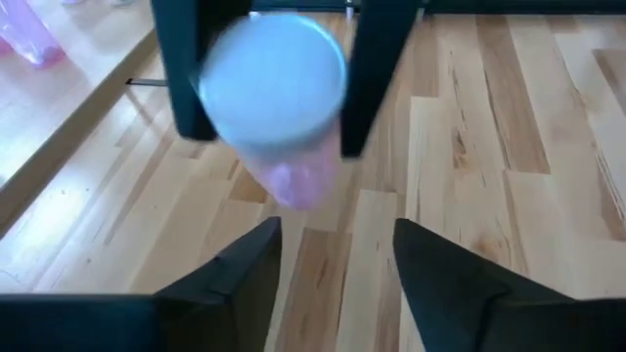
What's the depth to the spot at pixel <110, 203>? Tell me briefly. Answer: In this image, the depth of the spot at pixel <110, 203> is roughly 32.2 centimeters.
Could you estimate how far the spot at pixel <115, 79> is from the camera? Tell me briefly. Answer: The distance from the camera to the spot at pixel <115, 79> is 20.8 centimeters.
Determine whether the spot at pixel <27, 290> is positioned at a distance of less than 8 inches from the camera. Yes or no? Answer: No
